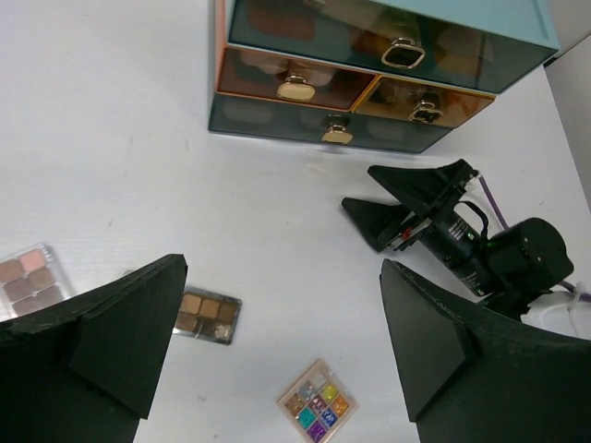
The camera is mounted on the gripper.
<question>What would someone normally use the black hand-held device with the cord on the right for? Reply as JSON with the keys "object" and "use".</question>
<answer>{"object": "hair styling tool", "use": "styling hair with heat"}</answer>
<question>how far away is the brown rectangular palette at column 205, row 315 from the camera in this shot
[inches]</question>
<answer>Roughly 15.6 inches</answer>
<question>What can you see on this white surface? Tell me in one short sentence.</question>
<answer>There are three makeup palettes, a small set of drawers and a black corded styling tool.</answer>
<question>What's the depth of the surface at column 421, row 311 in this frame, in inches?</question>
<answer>Roughly 4.0 inches</answer>
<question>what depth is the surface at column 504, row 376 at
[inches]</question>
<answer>Roughly 2.4 inches</answer>
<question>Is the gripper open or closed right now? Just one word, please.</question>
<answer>Open</answer>
